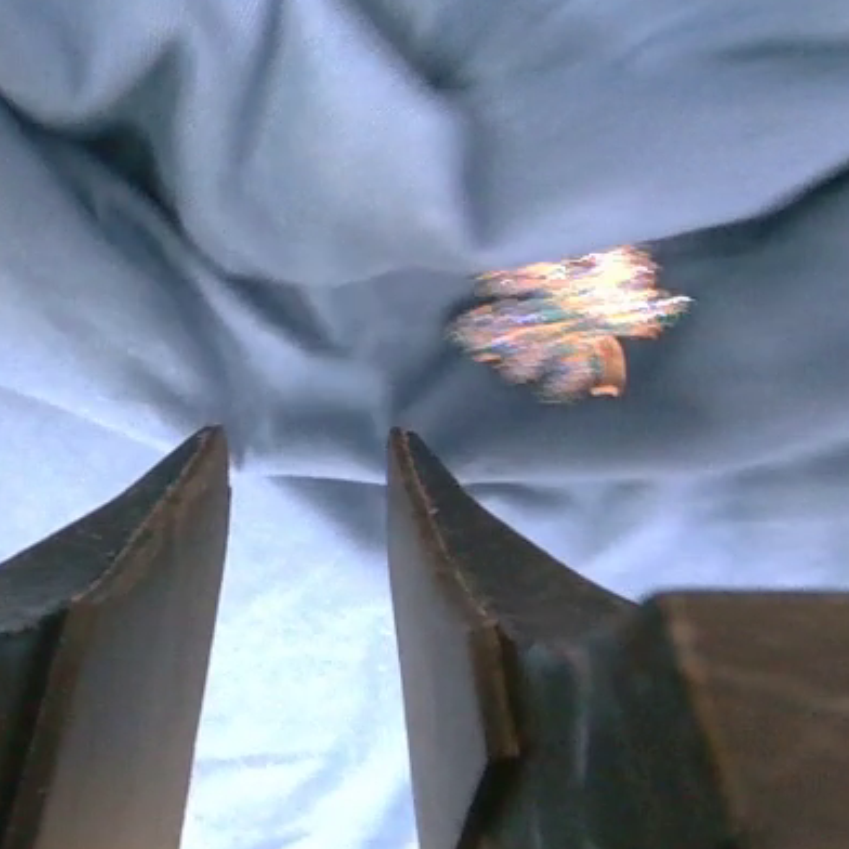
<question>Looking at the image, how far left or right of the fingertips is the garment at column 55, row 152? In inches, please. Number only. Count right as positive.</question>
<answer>-1.6</answer>
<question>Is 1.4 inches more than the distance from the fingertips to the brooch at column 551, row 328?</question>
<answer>No</answer>
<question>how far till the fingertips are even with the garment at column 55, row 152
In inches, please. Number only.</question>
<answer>1.1</answer>
